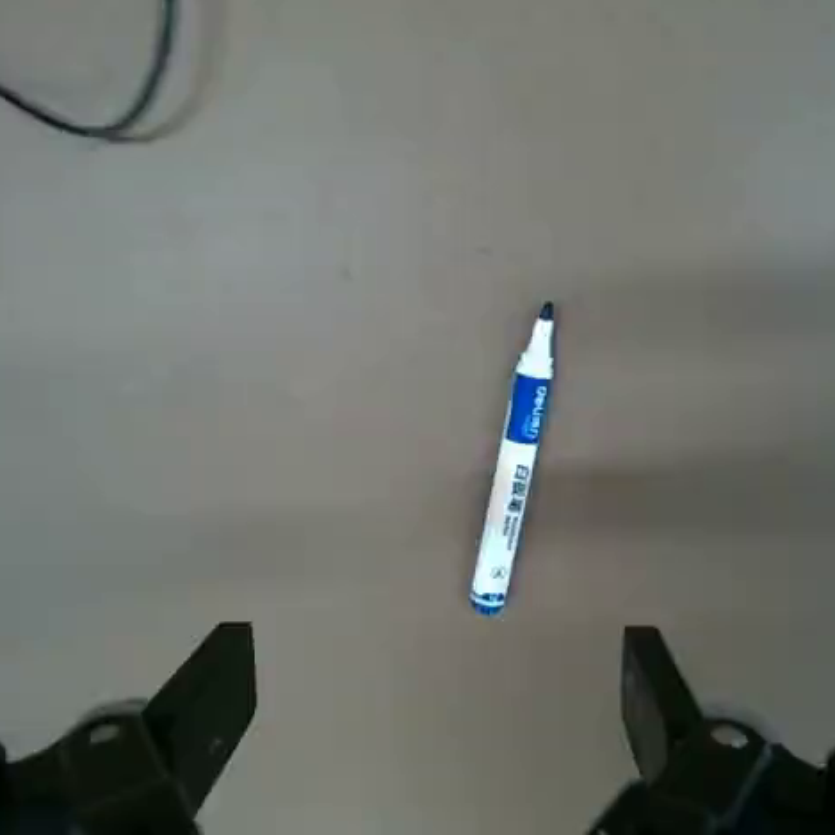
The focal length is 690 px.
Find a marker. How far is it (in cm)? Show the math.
Pixel: (536, 362)
Edges: (485, 613), (548, 303)
Apparent size = sqrt((548 - 485)^2 + (613 - 303)^2) = 316 px
Real size: about 13.7 cm
Depth = focal length * real size / apparent size = 690 * 13.7 / 316 = 29.9 cm
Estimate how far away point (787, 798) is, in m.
0.093
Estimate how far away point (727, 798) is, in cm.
8.4
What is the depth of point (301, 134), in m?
0.275
